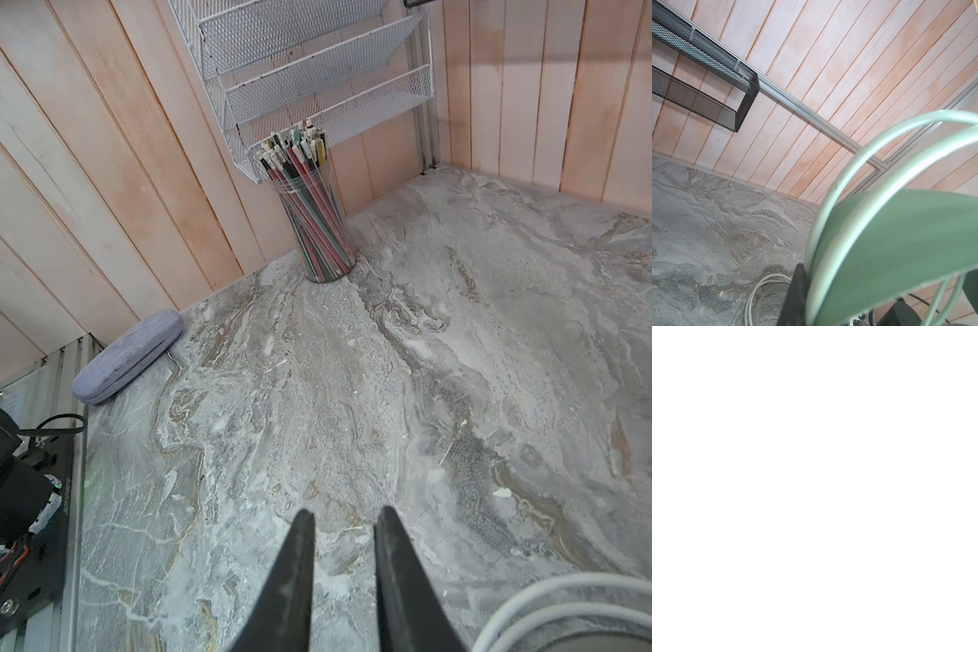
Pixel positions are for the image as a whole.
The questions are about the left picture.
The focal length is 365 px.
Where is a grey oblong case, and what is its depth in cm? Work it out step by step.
Pixel: (126, 356)
Edge pixels: (115, 341), (141, 372)
Span in pixels = √((141 - 115)² + (372 - 341)²) = 40 px
Actual span ≈ 5.4 cm
Depth = focal length · actual span / span in pixels = 365 · 5.4 / 40 = 49.3 cm
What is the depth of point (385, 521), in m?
0.086
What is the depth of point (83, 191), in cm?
54.4
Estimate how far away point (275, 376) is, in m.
0.432
